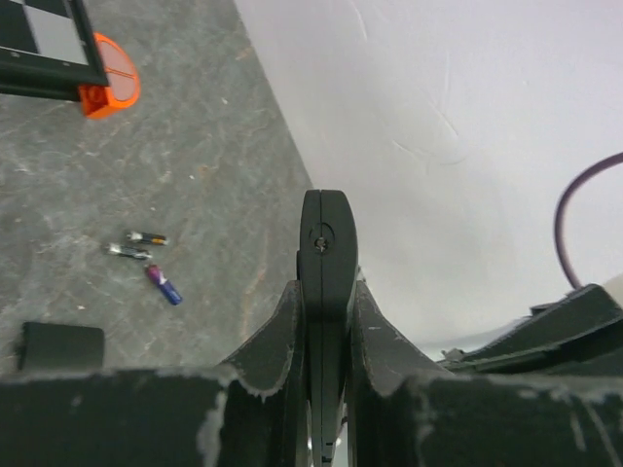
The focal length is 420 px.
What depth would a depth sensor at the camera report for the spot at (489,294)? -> 773 mm
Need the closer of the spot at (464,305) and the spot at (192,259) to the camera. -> the spot at (192,259)
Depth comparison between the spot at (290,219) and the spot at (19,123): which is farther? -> the spot at (290,219)
